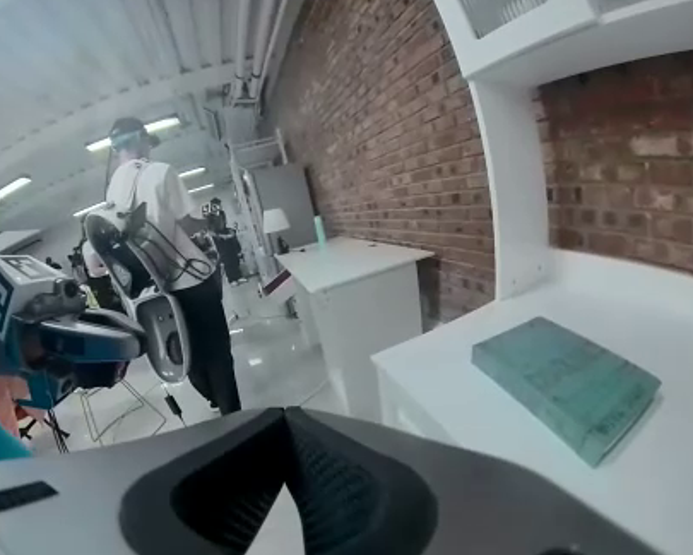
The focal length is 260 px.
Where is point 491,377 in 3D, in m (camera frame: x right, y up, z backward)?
(0.234, -0.153, -0.386)

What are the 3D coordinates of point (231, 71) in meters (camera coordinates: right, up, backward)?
(-1.169, 2.386, -2.314)

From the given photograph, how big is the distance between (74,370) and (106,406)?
7.192ft

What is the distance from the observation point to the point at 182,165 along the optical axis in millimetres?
3293

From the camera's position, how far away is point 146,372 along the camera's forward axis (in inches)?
71.51

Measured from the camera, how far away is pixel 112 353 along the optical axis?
0.162 metres

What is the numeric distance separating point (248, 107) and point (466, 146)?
10.312 feet

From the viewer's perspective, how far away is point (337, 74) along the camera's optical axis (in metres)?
1.404

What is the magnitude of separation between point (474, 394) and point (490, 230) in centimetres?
73.7

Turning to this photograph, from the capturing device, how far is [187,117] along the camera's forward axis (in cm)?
283.7

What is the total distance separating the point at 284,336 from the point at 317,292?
139.6cm

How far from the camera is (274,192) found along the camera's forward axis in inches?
90.85

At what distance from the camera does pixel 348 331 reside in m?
1.131

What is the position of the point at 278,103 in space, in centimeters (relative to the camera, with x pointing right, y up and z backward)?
(-69.7, 201.3, -260.3)

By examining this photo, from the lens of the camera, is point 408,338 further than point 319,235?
No

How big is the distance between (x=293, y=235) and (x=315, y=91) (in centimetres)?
125.9

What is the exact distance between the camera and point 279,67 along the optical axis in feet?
7.067

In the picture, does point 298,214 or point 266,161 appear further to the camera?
point 266,161

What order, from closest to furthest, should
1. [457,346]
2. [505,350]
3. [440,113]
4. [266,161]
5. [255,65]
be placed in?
1. [505,350]
2. [457,346]
3. [440,113]
4. [255,65]
5. [266,161]

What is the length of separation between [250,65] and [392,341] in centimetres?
270.0

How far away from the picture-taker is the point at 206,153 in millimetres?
3425

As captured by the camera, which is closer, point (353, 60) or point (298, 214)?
point (353, 60)

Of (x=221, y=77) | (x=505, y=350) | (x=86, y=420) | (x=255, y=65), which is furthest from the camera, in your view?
(x=221, y=77)
